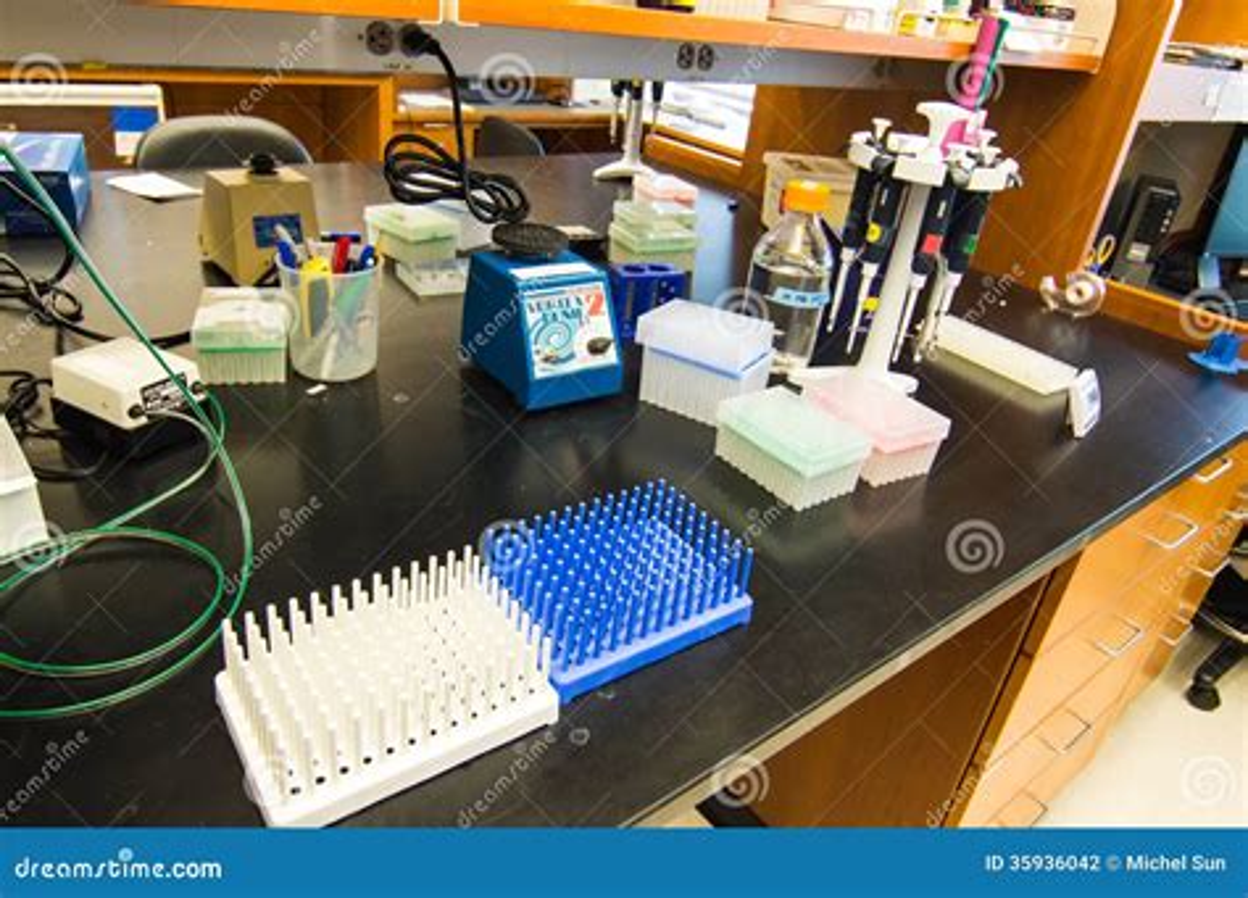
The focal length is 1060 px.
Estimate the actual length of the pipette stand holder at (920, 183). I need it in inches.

11.2

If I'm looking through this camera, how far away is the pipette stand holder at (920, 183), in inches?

41.5

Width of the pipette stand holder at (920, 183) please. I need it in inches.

6.1

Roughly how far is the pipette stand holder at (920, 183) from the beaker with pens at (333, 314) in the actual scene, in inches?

23.6

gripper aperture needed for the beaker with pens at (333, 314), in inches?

3.3

